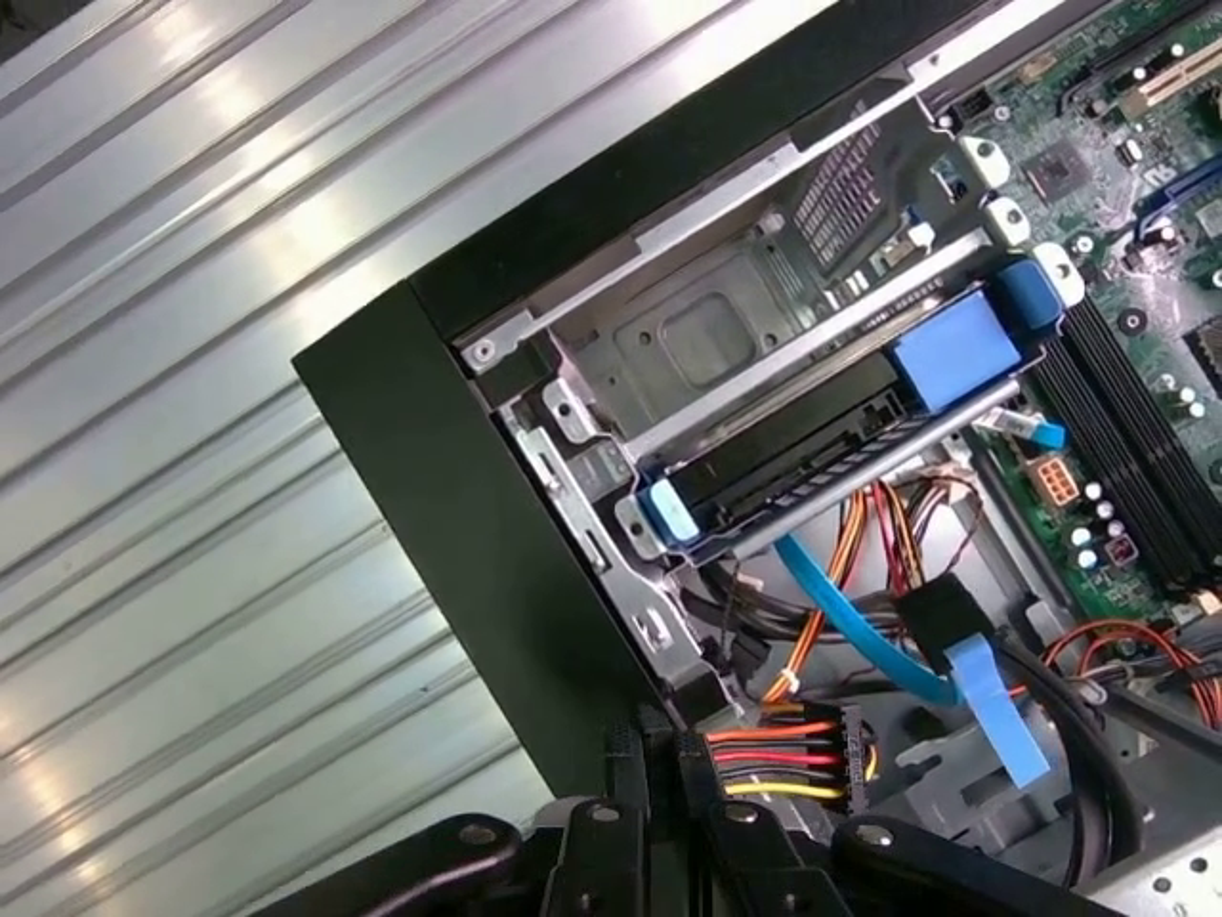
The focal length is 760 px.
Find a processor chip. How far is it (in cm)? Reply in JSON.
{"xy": [1058, 170], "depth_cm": 32.1}
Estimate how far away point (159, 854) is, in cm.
37.4
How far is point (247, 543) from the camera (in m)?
0.37
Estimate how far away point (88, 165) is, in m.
0.37
